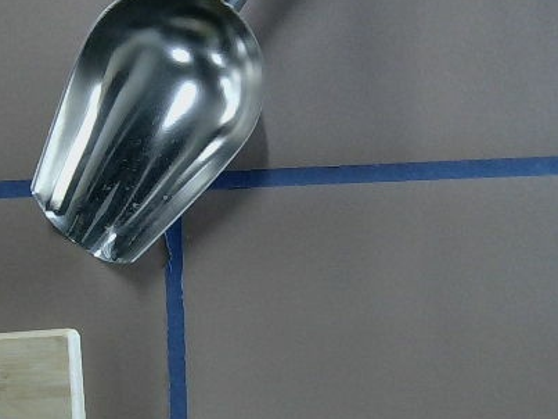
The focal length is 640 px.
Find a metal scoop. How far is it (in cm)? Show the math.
Pixel: (147, 136)
Edges: (90, 32), (258, 116)
Size in pixels = sqrt((258 - 90)^2 + (116 - 32)^2) = 188 px
Real size: about 9.6 cm
Depth = focal length * real size / size in pixels = 640 * 9.6 / 188 = 32.7 cm
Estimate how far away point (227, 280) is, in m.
0.356
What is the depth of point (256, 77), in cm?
31.8
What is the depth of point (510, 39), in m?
0.351
